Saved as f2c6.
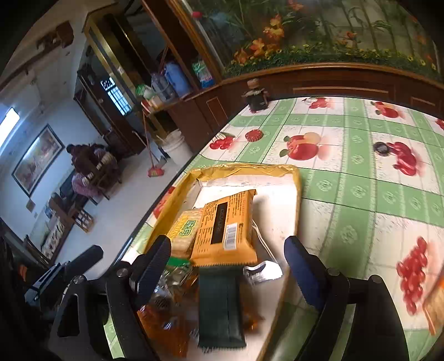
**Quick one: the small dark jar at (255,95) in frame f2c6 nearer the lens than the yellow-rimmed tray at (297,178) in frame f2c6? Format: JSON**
{"result": false}

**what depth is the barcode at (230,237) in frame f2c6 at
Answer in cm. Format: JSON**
{"result_cm": 17.2}

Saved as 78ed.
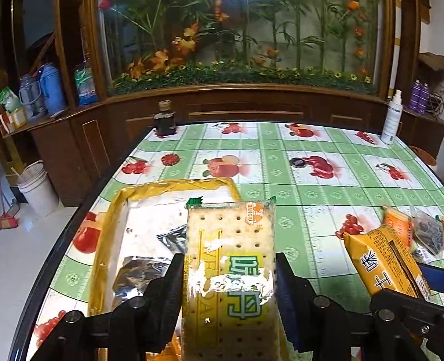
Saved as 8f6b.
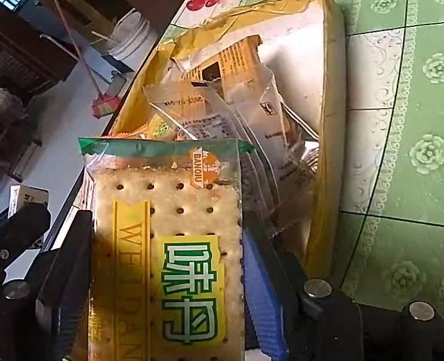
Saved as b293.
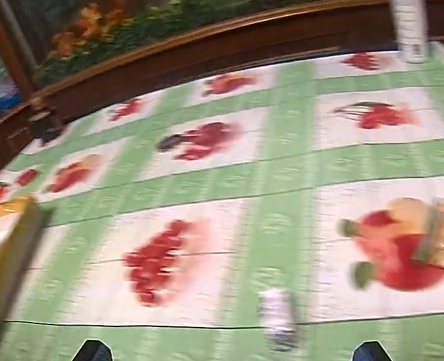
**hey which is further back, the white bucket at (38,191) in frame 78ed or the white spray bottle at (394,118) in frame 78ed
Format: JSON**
{"result": "white bucket"}

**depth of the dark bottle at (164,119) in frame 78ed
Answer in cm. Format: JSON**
{"result_cm": 58.4}

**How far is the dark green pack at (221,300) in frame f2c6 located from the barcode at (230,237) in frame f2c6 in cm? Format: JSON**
{"result_cm": 6.6}

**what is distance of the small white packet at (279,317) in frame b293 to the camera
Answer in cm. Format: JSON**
{"result_cm": 19.9}

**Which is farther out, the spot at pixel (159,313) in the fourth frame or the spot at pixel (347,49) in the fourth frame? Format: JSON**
{"result": "spot at pixel (347,49) in the fourth frame"}

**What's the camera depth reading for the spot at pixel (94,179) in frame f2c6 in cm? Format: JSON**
{"result_cm": 230.9}

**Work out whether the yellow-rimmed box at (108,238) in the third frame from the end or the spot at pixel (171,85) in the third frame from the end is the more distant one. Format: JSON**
{"result": "spot at pixel (171,85) in the third frame from the end"}

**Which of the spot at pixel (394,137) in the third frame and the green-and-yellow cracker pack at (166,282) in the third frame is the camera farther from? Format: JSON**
{"result": "spot at pixel (394,137) in the third frame"}

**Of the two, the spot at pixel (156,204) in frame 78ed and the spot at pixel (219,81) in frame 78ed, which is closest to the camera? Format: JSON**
{"result": "spot at pixel (156,204) in frame 78ed"}

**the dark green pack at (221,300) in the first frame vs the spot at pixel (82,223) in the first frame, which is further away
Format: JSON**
{"result": "spot at pixel (82,223) in the first frame"}

